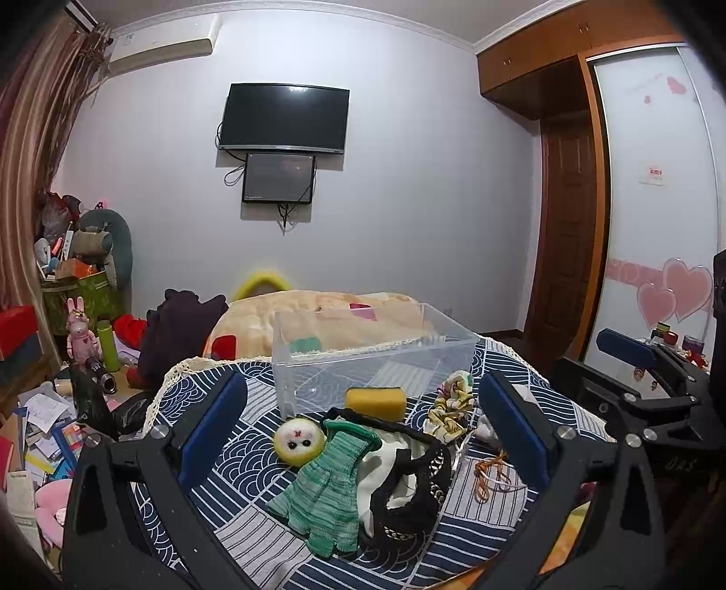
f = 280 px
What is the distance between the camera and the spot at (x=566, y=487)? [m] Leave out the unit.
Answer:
0.041
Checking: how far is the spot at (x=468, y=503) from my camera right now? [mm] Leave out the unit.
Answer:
179
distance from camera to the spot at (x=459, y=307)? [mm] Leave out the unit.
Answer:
2061
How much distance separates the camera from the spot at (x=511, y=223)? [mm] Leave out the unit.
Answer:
2015
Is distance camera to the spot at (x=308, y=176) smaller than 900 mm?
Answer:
No
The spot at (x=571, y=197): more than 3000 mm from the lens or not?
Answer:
No
